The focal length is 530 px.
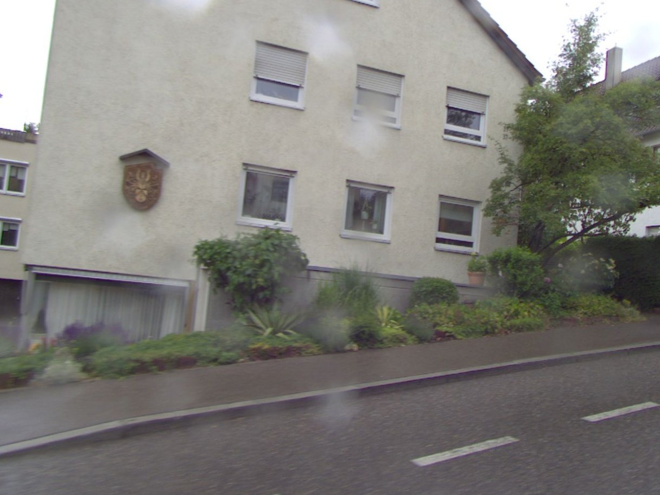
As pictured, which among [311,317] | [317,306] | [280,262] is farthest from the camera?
[280,262]

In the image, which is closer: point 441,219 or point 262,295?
point 262,295

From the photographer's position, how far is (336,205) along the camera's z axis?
12206 mm

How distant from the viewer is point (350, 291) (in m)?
8.78

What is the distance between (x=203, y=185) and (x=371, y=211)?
4.00 m

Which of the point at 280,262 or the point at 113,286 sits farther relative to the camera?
the point at 113,286

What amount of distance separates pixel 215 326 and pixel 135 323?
15.3ft

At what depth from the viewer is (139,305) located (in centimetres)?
1128

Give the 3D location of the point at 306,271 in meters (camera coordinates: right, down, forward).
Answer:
(-0.40, 0.38, 9.06)

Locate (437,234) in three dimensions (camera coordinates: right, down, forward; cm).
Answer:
(294, -34, 1453)

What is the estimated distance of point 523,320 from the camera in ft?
29.0

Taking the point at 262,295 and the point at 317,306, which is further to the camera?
the point at 262,295

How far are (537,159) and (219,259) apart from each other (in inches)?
254

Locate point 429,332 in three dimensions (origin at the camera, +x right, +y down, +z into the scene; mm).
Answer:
(1457, 1208, 7814)

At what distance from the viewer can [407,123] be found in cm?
1275

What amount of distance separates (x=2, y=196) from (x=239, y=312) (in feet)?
77.0

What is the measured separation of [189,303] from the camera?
1122 cm

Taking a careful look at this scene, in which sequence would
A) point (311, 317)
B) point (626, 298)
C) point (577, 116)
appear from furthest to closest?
point (626, 298) > point (577, 116) > point (311, 317)

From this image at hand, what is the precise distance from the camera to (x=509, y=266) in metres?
9.47

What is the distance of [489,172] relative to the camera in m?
13.3

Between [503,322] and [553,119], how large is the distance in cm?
410

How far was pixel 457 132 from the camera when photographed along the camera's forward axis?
43.5 ft

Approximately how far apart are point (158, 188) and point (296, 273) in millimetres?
3928
